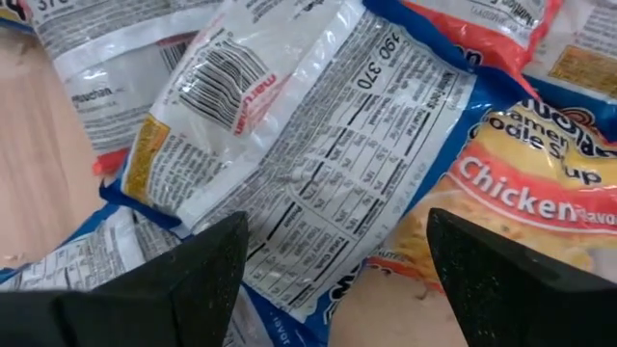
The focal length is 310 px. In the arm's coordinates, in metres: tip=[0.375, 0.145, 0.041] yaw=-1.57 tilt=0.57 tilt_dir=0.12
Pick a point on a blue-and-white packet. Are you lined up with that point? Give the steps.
Blue-and-white packet: pixel (318, 164)
Where the gripper would land: (338, 227)
Error right in the picture ≈ -0.006 m
Error up in the picture ≈ 0.019 m
Picture right, in the arm's axes = (cos(yaw), sin(yaw)) = (cos(-1.57), sin(-1.57)) = (0.001, -1.000)
Picture up, in the arm's axes = (-sin(yaw), cos(yaw)) = (1.000, 0.001)
Move = error right × picture right + error up × picture up = -0.006 × (0.001, -1.000) + 0.019 × (1.000, 0.001) = (0.019, 0.006) m
Target = tip + move = (0.375, 0.145) + (0.019, 0.006) = (0.394, 0.151) m
Distance to move = √(0.019² + 0.006²) = 0.01992 m
Lined up (within 0.02 m)? 0.01992 < 0.02, so yes
